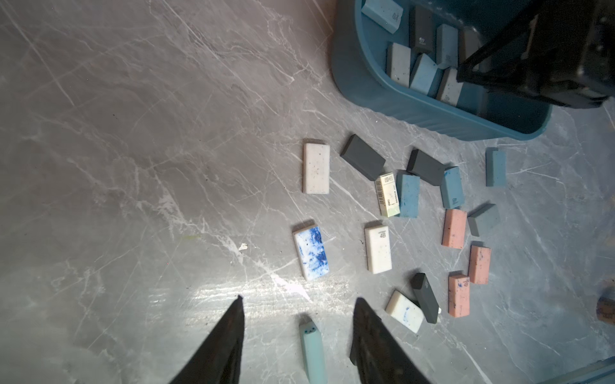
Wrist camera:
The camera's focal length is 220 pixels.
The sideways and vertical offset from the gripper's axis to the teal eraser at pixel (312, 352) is 0.4in to the right and 4.9in down.
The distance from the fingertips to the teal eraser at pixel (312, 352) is 5.3in.
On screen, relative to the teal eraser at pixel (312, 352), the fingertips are higher.
